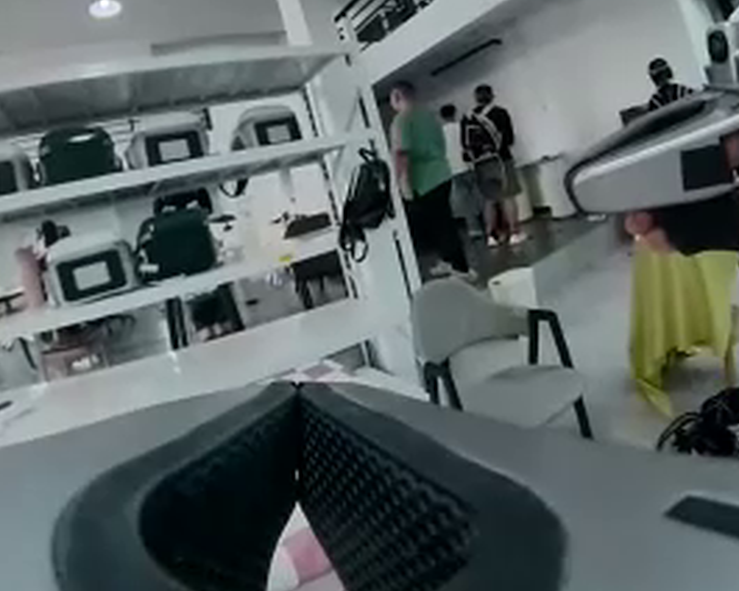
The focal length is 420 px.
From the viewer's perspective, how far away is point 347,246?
172.7 cm

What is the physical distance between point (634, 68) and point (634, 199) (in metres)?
4.865

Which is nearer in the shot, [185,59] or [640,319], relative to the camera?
[185,59]

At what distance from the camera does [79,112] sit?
1.498 m

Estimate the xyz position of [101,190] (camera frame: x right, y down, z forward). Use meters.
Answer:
(-0.904, -0.317, 1.210)

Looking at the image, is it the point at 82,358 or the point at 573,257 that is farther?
the point at 573,257

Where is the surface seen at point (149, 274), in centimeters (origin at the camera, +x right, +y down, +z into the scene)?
(-80.0, -4.6, 142.0)

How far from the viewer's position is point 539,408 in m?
1.274

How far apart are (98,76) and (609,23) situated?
4.765m

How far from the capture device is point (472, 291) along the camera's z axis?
1635 millimetres

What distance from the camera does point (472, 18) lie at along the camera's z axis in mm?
3782

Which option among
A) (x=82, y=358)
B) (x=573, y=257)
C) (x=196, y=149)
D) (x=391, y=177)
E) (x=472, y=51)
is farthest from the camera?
(x=472, y=51)

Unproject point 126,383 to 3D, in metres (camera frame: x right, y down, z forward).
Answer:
(-0.970, 0.408, 1.592)

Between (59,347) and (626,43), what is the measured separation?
18.267 feet

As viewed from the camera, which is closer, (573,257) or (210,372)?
(210,372)

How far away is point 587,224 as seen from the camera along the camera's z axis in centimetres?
408.7

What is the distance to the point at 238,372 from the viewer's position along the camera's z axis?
160.9 centimetres

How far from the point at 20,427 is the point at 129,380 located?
48.3cm

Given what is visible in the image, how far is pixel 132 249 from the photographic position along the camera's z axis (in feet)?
4.641

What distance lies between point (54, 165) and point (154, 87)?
21.83 inches

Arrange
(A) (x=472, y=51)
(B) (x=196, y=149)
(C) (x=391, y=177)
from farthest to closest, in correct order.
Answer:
(A) (x=472, y=51), (C) (x=391, y=177), (B) (x=196, y=149)

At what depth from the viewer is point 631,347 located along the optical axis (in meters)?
1.763

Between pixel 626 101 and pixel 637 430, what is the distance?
3.680 metres
